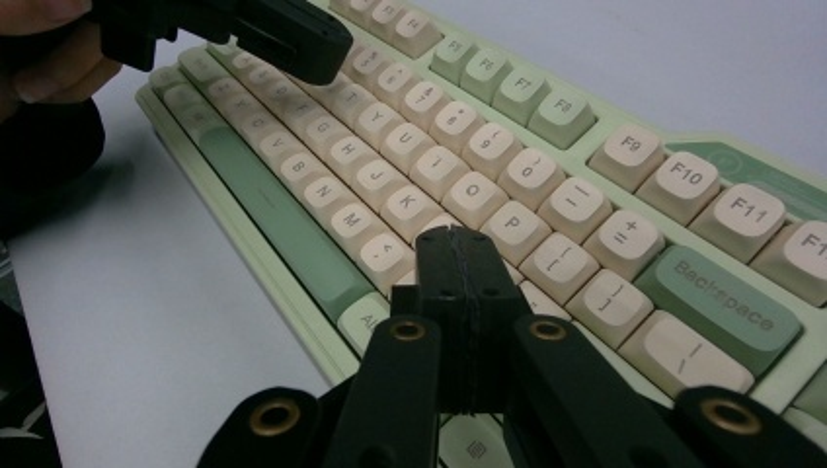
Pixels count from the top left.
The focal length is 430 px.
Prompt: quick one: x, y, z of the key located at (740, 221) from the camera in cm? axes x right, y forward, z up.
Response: 9.3, 12.0, 0.4

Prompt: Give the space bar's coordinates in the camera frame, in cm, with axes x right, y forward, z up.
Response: -2.6, 14.3, -1.6

